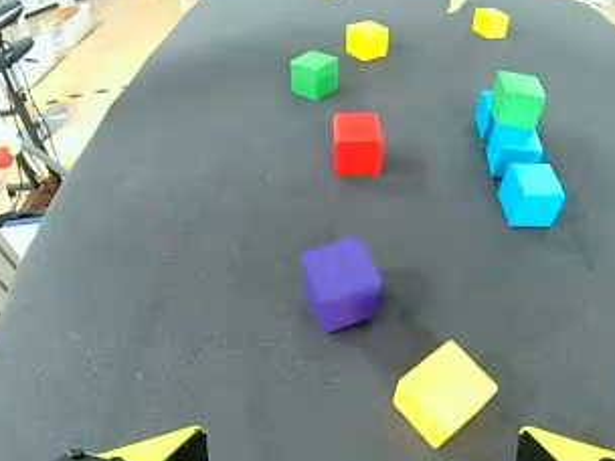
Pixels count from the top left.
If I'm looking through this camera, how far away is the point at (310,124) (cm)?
~32.4 centimeters
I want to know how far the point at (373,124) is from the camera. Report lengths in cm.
~27.0 centimeters
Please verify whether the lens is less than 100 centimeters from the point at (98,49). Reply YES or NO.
NO
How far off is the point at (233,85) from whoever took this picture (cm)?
~37.7 centimeters
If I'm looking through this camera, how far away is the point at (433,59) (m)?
~0.394 meters
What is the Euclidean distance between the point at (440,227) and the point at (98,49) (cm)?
~305.9 centimeters
